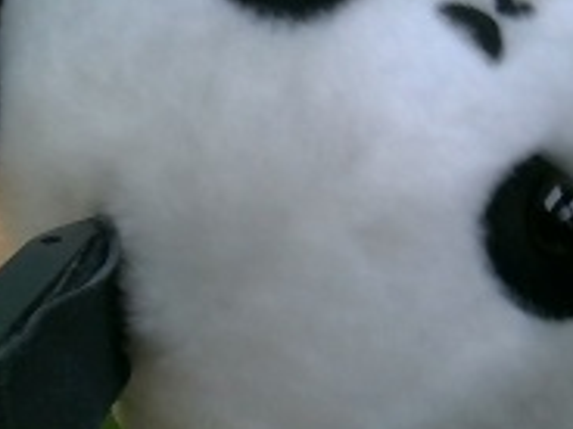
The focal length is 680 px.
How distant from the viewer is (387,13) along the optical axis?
0.08 meters

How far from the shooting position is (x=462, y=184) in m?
0.08

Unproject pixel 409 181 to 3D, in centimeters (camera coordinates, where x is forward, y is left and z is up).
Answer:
(8.0, -1.5, 0.4)

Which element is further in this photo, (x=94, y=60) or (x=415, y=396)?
(x=94, y=60)

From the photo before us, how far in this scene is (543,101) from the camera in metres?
0.08

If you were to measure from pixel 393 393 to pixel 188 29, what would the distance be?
0.178ft

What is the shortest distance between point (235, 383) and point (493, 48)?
0.166ft

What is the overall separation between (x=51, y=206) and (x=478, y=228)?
0.06 metres

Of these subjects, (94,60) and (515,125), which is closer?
(515,125)

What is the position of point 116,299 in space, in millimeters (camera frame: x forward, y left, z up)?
(85, 21, -11)

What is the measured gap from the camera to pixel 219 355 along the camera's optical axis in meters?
0.08

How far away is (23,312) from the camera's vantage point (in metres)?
0.07

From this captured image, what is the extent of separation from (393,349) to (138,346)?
0.109 ft

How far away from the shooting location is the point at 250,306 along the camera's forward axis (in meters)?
0.08

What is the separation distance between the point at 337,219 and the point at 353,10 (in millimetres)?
26

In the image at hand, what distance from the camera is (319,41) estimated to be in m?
0.09

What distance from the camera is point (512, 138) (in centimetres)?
7.6

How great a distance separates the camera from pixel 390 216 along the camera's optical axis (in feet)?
0.26

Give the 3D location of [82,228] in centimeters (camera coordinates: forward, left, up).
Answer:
(8.7, 2.6, -0.2)

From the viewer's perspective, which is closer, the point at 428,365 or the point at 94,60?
the point at 428,365
